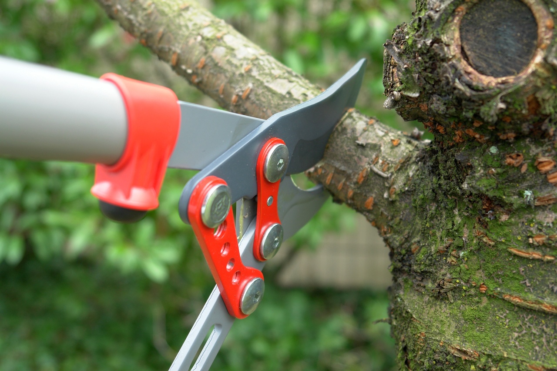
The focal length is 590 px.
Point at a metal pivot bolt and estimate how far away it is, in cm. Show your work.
Pixel: (216, 205)
Opposite edges: (208, 226), (224, 184)
Span in the image = sqrt((224 - 208)^2 + (226 - 184)^2) = 45 px
Actual span ≈ 2.3 cm
Distance from the camera = focal length * actual span / span in the image = 590 * 2.3 / 45 = 30.2 cm
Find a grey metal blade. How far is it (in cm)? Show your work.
Pixel: (288, 128)
Opposite edges: (178, 208), (364, 71)
Span in the image = sqrt((364 - 178)^2 + (208 - 71)^2) = 231 px
Actual span ≈ 13.7 cm
Distance from the camera = focal length * actual span / span in the image = 590 * 13.7 / 231 = 35.0 cm
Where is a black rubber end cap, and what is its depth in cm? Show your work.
Pixel: (121, 212)
Opposite edges: (98, 208), (143, 217)
Span in the image = sqrt((143 - 98)^2 + (217 - 208)^2) = 46 px
Actual span ≈ 2.1 cm
Distance from the camera = focal length * actual span / span in the image = 590 * 2.1 / 46 = 26.9 cm
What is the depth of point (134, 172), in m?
0.265
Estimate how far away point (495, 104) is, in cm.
26.8
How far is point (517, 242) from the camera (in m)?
0.297
